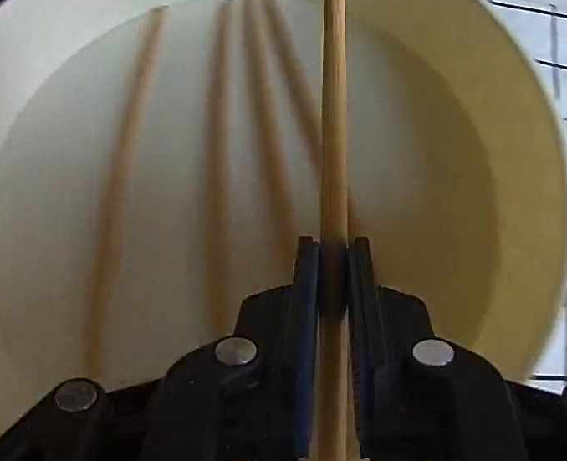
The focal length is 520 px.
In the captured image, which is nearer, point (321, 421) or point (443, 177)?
point (321, 421)

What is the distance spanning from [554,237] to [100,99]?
0.756ft

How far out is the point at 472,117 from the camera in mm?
246

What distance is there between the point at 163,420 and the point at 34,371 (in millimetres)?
172

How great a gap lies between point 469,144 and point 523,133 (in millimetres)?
38

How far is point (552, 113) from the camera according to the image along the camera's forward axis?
184mm

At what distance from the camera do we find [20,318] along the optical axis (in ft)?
0.711

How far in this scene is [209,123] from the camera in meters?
0.250

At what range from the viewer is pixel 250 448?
74 mm

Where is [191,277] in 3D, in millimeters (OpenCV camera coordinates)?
(-40, 21, 223)

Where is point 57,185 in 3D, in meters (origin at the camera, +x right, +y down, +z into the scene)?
(-0.115, -0.018, 0.241)

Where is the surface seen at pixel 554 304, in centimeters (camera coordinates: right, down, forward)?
(9.1, 2.9, 15.7)

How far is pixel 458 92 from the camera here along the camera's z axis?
0.251 m

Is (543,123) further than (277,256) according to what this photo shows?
No

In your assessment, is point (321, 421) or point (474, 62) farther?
point (474, 62)

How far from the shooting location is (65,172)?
9.58 inches

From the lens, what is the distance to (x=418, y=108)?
0.252 meters

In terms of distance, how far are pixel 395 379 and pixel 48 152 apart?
0.746 feet

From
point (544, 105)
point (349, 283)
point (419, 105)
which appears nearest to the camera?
point (349, 283)

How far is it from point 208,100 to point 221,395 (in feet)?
0.665

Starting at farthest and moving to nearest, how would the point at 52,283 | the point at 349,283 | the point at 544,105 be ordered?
the point at 52,283 → the point at 544,105 → the point at 349,283

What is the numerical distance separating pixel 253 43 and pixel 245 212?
0.324 feet

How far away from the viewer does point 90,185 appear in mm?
241
